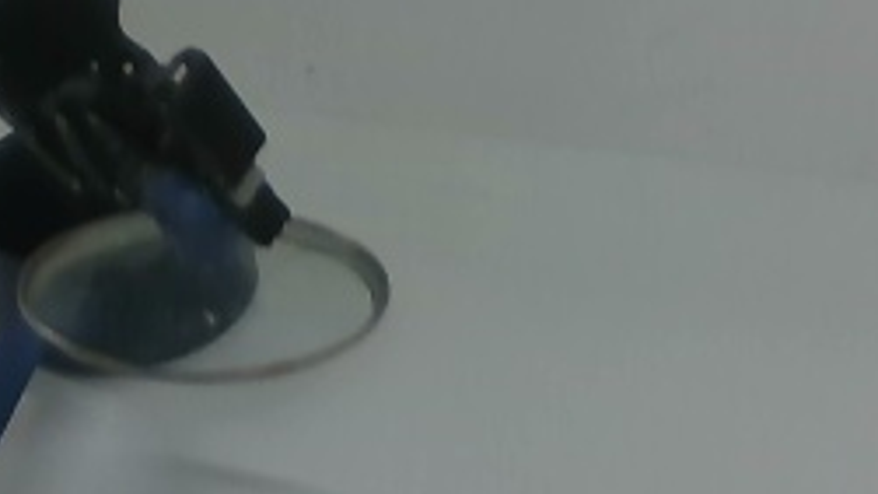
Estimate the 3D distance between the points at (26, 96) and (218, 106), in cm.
8.0
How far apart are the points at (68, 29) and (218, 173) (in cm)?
8.9
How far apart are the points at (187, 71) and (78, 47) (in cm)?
4.6
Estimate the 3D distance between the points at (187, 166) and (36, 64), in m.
0.08
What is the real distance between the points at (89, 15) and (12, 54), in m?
0.04
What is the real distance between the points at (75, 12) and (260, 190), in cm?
11.8
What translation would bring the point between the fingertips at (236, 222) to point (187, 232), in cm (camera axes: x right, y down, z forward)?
-2.3, 0.5, 1.8
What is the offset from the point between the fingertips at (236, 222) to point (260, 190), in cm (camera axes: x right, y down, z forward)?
1.1, -1.4, -4.3
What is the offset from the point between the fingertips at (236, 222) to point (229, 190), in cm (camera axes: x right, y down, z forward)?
-0.3, -1.4, -4.5
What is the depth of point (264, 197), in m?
0.92
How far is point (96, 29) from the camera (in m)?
0.87
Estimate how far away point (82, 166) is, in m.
0.97
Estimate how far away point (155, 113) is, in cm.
90.1
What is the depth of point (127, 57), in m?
0.88
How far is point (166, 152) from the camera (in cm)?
90.1
